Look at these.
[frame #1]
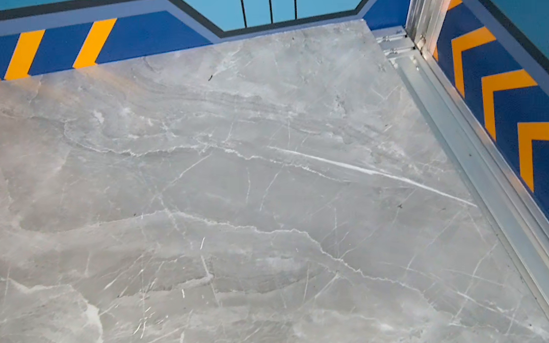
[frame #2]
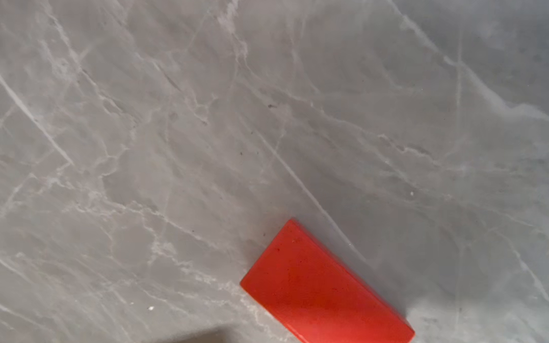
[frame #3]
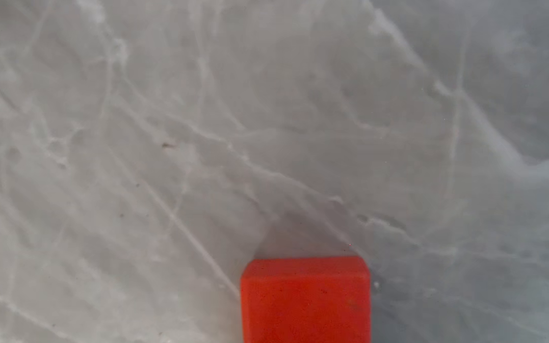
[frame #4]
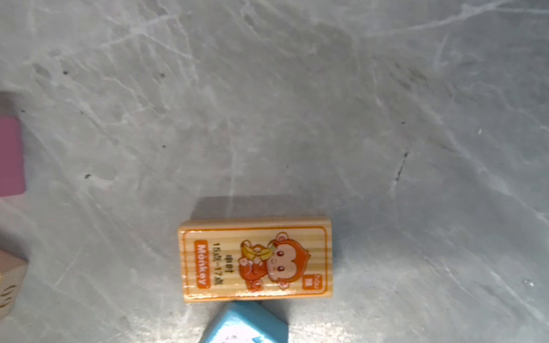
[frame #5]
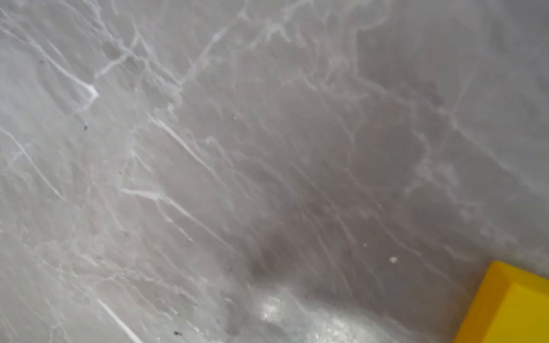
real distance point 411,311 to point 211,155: 70 millimetres.
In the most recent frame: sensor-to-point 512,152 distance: 75 millimetres.
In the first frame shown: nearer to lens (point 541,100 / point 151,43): Point 541,100.
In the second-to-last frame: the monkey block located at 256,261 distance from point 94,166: 77 millimetres.
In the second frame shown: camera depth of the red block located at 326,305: 118 millimetres.
